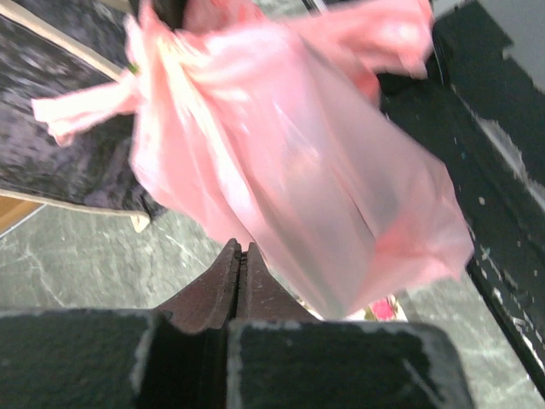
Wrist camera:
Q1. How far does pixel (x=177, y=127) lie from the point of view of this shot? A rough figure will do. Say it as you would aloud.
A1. one hundred sixty-eight millimetres

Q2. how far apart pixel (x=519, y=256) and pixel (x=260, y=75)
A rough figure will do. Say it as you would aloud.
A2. two hundred fifty-three millimetres

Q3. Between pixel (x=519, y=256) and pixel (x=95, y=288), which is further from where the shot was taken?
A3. pixel (x=95, y=288)

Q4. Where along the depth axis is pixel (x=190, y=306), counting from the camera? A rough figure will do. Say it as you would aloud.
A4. eighty-one millimetres

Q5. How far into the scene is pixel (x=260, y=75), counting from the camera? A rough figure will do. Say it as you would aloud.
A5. one hundred forty-nine millimetres

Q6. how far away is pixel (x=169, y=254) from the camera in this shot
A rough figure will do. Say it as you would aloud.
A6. four hundred twenty-two millimetres

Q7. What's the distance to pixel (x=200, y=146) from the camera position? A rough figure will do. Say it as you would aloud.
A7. one hundred sixty-six millimetres

